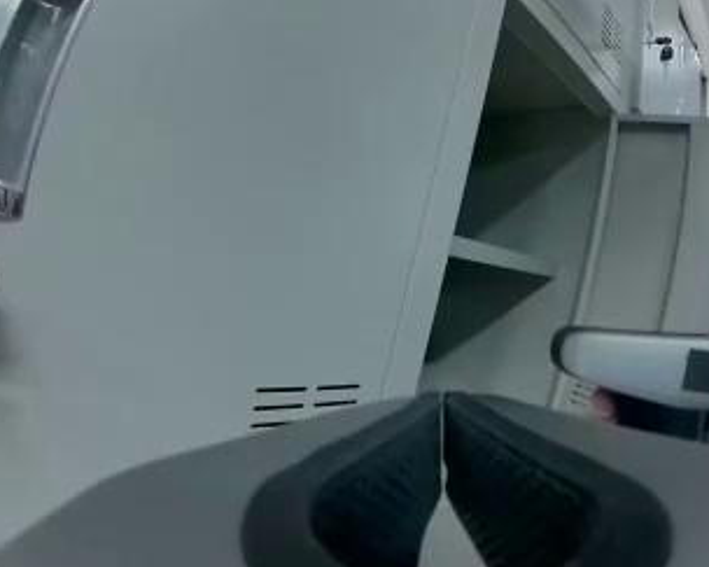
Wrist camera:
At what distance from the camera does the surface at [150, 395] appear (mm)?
About 170 millimeters
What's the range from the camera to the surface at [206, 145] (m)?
About 0.154 meters
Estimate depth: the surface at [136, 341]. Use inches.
About 6.4 inches
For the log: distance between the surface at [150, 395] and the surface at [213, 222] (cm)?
About 9.0 centimeters
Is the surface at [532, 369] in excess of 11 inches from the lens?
Yep
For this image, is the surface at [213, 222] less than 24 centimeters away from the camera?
Yep
